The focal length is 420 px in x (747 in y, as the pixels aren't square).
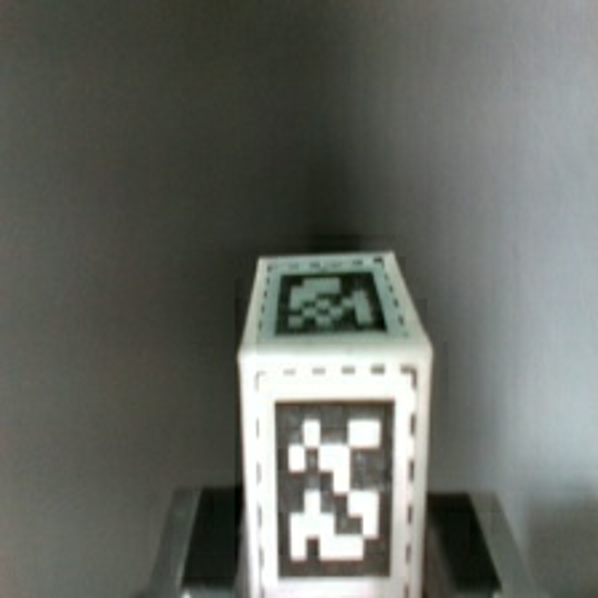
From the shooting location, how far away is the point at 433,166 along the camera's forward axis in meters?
0.099

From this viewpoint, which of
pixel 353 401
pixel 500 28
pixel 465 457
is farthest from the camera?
pixel 465 457

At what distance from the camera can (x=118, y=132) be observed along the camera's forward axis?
98 millimetres

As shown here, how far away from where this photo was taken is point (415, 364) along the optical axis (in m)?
0.065

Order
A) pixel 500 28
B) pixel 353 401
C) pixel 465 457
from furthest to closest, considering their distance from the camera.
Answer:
1. pixel 465 457
2. pixel 500 28
3. pixel 353 401

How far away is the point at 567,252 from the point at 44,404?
13.4 cm

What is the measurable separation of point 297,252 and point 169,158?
0.107 feet

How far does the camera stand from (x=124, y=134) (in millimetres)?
98

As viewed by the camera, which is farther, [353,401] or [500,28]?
[500,28]

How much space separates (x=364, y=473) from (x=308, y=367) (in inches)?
0.55

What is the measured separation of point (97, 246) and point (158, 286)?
1.5cm

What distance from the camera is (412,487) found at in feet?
0.224

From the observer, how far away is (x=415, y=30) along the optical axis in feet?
0.305

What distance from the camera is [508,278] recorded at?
10.4 centimetres

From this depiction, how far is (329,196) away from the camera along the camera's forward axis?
0.329 feet

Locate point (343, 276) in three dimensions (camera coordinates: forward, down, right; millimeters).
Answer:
(81, -2, 8)

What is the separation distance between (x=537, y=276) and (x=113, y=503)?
116 mm

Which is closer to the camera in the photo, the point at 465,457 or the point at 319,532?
the point at 319,532

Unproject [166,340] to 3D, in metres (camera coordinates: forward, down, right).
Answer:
(0.108, 0.007, -0.035)

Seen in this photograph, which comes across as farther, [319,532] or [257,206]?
[257,206]

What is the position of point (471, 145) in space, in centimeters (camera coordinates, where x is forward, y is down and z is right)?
(9.8, -1.9, 3.9)

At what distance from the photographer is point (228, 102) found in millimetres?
96

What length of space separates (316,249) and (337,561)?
4.5cm
